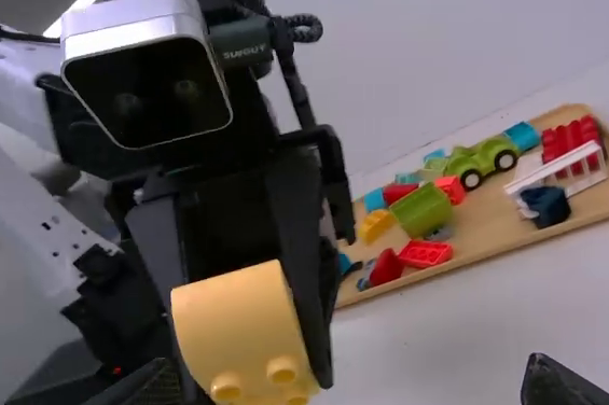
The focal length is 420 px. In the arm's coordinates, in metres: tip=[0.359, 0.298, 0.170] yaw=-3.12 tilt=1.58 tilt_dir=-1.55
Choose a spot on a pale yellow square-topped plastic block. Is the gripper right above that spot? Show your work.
Pale yellow square-topped plastic block: at (238, 332)
Going straight down, the gripper lands: below the picture
Gap right in the picture ~ -0.029 m
Gap up in the picture ~ 0.024 m
Picture right, in the arm's axes = (cos(yaw), sin(yaw)) = (cos(-3.12), sin(-3.12)) = (-1.000, -0.022)
Picture up, in the arm's axes = (-sin(yaw), cos(yaw)) = (0.022, -1.000)
Move = gap right * picture right + gap up * picture up = -0.029 * (-1.000, -0.022) + 0.024 * (0.022, -1.000) = (0.030, -0.023) m
New position = tip + move = (0.359, 0.298) + (0.030, -0.023) = (0.389, 0.275) m
Length of the move = sqrt(0.030**2 + (-0.023)**2) = 0.038 m
Lined up (within 0.02 m)? 0.038 >= 0.02, so no
